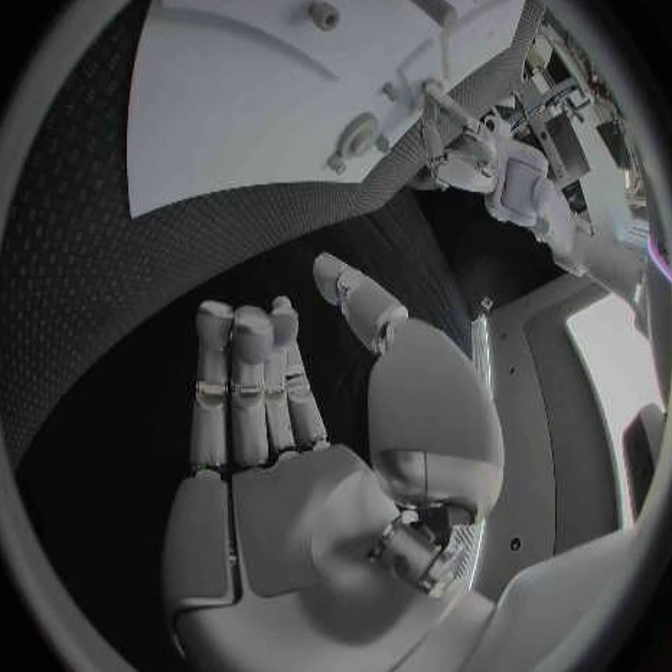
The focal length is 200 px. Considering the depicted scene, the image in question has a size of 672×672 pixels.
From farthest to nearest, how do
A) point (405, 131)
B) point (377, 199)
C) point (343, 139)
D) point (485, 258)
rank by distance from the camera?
point (485, 258) → point (377, 199) → point (405, 131) → point (343, 139)

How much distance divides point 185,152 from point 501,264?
13.293 feet

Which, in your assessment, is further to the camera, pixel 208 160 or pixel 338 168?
pixel 338 168

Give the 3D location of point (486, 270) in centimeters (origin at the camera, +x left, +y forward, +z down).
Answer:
(-275.1, 286.9, -95.4)

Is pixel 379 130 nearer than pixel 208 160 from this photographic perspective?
No

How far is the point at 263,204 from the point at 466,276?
402.2 cm

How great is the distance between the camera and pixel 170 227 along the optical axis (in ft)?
0.40

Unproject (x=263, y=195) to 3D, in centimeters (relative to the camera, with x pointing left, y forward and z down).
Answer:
(8.4, 19.5, -13.1)

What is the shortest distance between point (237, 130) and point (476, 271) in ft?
13.26

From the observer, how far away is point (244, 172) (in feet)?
0.47

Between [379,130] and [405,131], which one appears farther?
[405,131]

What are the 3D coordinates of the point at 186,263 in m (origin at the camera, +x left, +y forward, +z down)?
(0.168, 0.175, -0.066)

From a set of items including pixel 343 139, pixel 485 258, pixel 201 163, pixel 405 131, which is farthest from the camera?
pixel 485 258

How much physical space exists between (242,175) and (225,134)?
5.0cm

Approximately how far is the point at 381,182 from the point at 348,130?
0.34 metres

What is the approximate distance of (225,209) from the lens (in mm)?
166

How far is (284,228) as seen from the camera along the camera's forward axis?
1.028ft

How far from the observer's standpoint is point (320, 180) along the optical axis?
10.24 inches

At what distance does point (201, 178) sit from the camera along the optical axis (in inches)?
4.37

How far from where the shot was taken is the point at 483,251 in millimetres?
2688

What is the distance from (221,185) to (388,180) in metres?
0.51

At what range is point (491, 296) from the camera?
124.52 inches

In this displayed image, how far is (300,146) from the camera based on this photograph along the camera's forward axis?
6.45 inches
